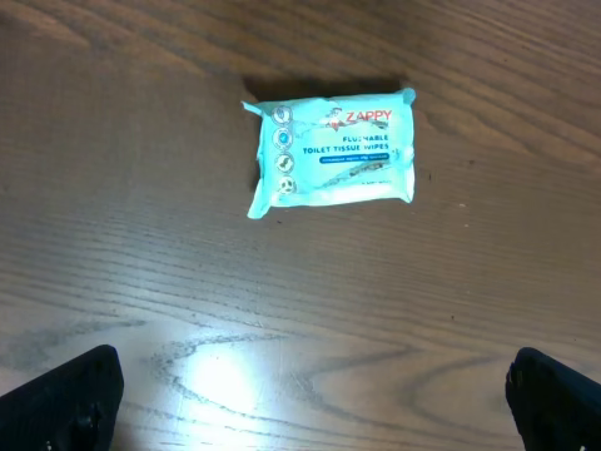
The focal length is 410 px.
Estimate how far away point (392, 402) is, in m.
0.356
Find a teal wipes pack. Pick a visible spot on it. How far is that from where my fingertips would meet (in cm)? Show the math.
Where the fingertips would meet: at (307, 370), depth ≈ 9.5 cm
Teal wipes pack: at (332, 149), depth ≈ 27.3 cm
Ahead = object depth - fingertip depth = 27.3 - 9.5 = 17.8 cm
Right of the fingertips ≈ 1.5 cm
Down from the fingertips ≈ -8.5 cm
Straight-line distance = √(ahead² + right² + down²) = √(17.8² + 1.5² + (-8.5)²) = 19.8 cm
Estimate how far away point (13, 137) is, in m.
0.260
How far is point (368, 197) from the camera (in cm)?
28.9
